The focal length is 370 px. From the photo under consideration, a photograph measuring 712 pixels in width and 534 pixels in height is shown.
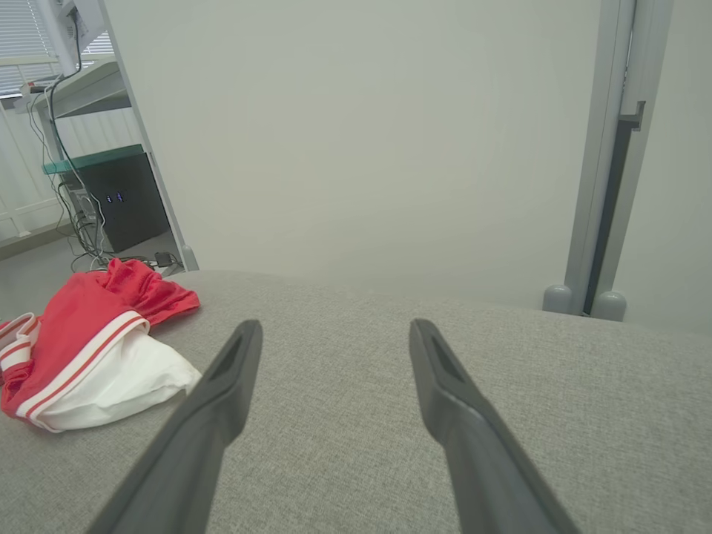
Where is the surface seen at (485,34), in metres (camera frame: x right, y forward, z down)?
(0.171, 0.520, -0.309)

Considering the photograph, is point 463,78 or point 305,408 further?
point 463,78

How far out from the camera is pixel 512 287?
0.645m

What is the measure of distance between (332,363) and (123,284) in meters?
0.227

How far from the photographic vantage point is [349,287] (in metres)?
0.410

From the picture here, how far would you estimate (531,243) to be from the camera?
602mm

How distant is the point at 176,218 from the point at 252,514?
1.019 metres

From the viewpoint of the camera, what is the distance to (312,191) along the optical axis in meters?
0.764

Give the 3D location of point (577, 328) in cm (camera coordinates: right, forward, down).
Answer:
(17.7, 30.3, 5.0)

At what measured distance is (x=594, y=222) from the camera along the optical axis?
1.817 feet

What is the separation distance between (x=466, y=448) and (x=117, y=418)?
0.815 feet

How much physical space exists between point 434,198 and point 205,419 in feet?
2.027

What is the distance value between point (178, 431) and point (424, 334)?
0.060 meters

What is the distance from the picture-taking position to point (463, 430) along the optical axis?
0.071m

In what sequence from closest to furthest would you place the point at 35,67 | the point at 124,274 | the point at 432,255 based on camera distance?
the point at 124,274 < the point at 432,255 < the point at 35,67

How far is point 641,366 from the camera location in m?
0.244

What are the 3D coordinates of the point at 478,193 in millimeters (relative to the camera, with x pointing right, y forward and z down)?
(194, 609, -115)

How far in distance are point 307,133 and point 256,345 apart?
0.682 m

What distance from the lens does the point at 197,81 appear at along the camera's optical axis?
789 millimetres

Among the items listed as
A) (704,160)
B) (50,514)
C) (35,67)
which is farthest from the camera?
(35,67)

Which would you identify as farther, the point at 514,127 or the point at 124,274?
the point at 514,127

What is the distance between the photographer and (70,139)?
2063 mm
